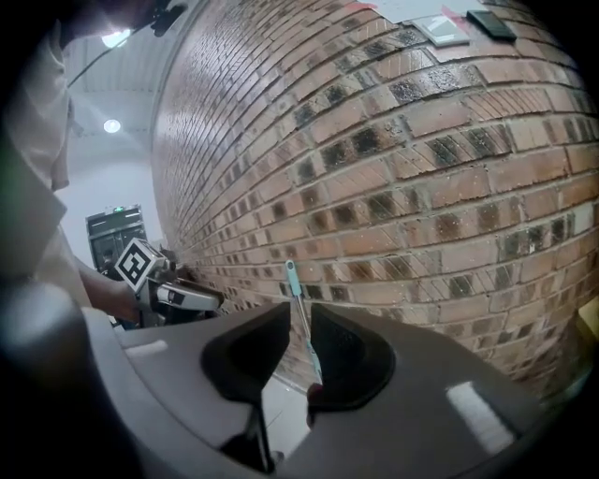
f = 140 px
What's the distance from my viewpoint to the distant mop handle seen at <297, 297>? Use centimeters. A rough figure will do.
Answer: 42 cm
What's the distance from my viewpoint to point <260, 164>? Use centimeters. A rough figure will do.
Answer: 36 cm
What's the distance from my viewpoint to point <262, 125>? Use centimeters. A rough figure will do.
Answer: 33 cm
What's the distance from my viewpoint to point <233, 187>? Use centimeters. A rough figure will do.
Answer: 47 cm
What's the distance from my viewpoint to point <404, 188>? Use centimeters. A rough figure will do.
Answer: 20 cm
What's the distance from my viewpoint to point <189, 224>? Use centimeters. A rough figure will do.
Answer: 95 cm
